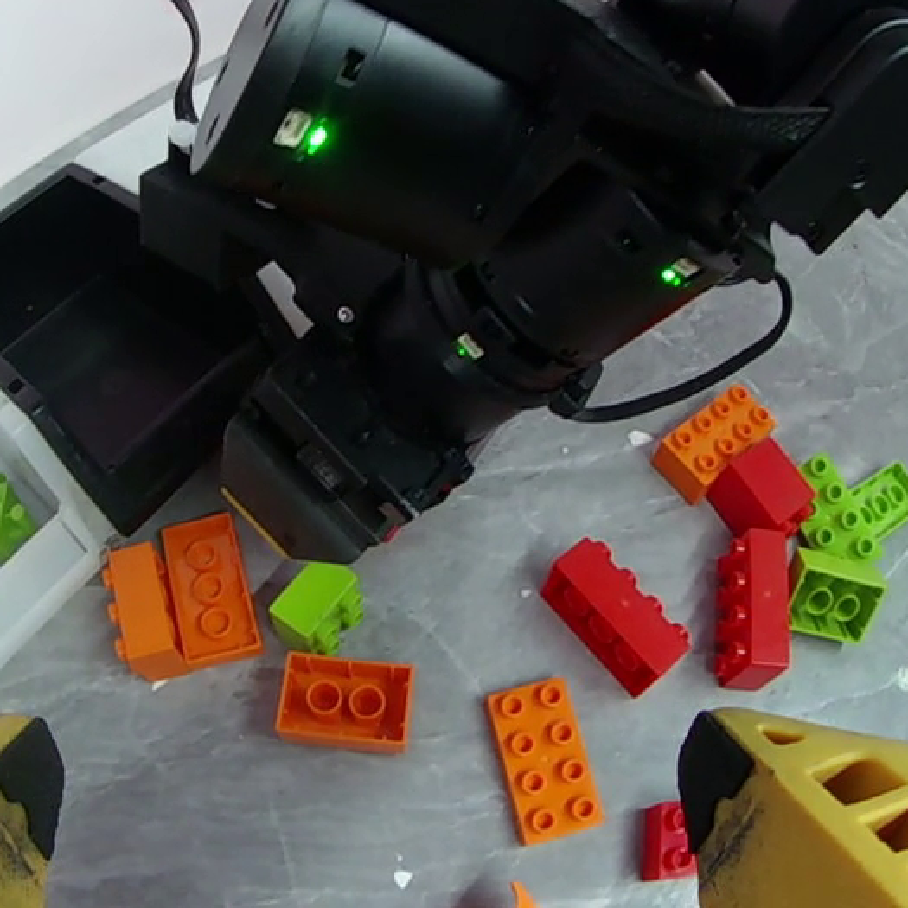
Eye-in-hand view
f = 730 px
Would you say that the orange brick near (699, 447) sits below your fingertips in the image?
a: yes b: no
b: no
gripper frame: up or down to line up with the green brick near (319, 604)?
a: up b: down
b: down
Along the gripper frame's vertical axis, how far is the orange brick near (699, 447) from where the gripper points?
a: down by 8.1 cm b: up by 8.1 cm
a: down by 8.1 cm
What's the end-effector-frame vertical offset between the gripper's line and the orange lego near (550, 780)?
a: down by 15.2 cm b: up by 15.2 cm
a: down by 15.2 cm
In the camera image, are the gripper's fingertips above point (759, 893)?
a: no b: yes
b: yes
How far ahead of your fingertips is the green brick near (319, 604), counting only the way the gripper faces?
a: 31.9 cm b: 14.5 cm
b: 14.5 cm
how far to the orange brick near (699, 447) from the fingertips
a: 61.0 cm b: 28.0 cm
b: 28.0 cm
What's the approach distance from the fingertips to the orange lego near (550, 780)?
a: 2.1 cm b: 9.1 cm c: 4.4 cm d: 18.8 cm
b: 9.1 cm
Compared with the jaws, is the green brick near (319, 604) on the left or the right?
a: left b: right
a: left
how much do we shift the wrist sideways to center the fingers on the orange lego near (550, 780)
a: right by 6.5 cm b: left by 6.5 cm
a: right by 6.5 cm
